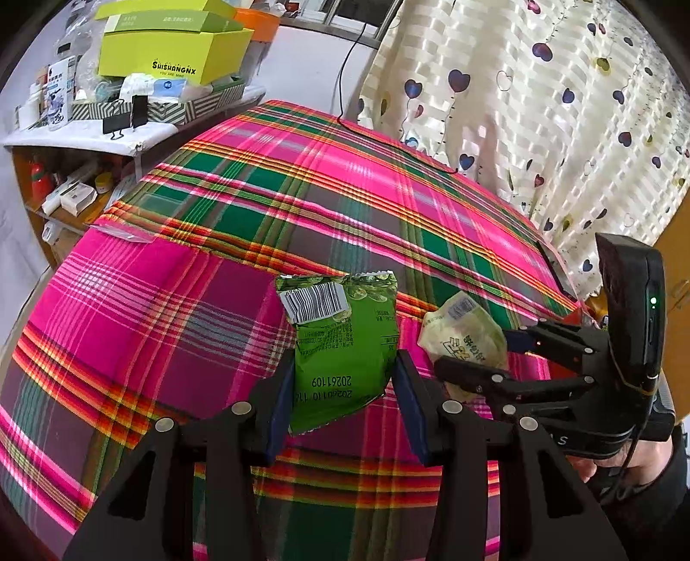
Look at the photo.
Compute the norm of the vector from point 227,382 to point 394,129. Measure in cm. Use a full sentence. The 3D distance between point 227,382 and point 394,129 comes to 62.6 cm.
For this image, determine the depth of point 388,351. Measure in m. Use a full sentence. The depth of point 388,351 is 0.111 m.
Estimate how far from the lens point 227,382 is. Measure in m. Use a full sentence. Point 227,382 lies at roughly 0.123 m from the camera.
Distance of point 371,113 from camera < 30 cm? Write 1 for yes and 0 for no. 0
